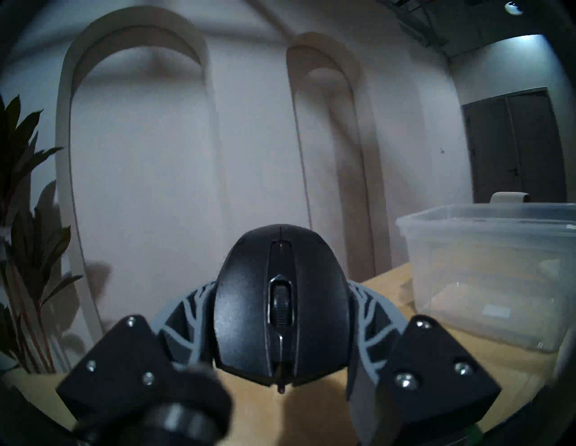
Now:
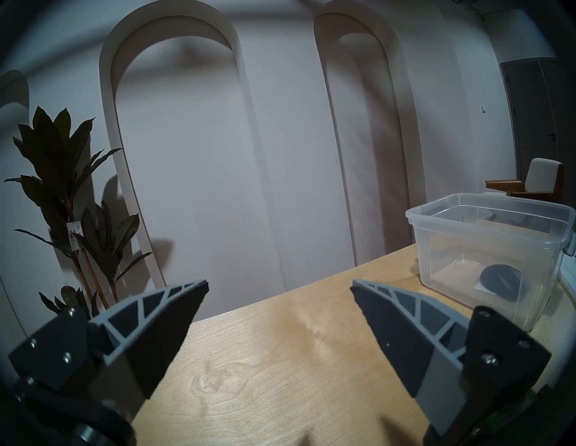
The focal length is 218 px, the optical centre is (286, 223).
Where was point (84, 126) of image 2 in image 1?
[31, 118]
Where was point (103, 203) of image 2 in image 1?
[36, 210]
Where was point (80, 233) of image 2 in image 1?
[9, 241]
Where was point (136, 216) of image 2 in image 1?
[68, 229]
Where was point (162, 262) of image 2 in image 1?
[97, 290]
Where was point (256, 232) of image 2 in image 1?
[209, 261]
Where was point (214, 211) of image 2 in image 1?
[162, 234]
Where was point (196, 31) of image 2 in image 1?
[168, 43]
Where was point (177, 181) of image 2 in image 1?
[123, 196]
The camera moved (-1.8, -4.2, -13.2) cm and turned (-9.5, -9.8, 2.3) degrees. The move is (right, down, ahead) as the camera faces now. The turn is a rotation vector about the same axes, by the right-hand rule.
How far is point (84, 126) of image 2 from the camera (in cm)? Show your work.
Match in image 1: (31, 118)
Lens distortion: too large to triangulate
Estimated depth: about 73.7 cm
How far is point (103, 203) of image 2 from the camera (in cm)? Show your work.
Match in image 1: (36, 210)
Lens distortion: too large to triangulate
Estimated depth: about 96.7 cm
